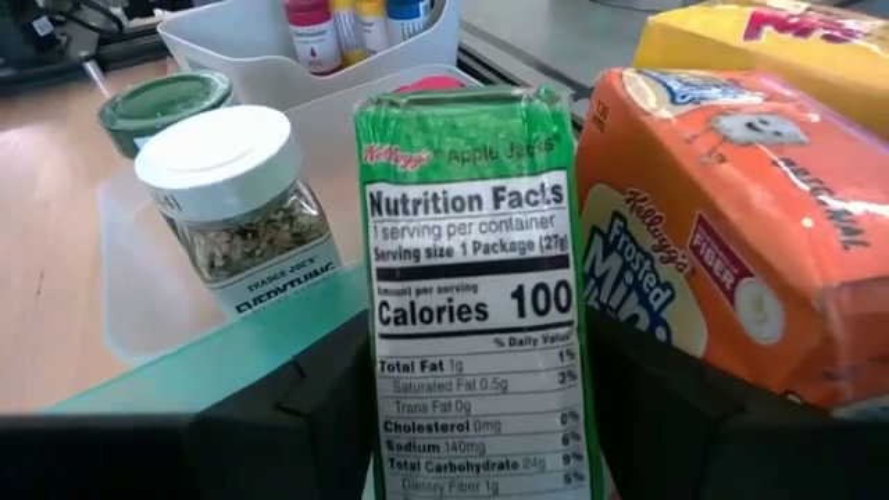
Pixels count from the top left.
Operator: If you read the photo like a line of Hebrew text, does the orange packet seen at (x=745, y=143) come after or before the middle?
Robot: before
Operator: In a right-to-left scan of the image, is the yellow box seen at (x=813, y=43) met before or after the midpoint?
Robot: before
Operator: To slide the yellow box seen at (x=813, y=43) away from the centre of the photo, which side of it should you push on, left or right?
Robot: left
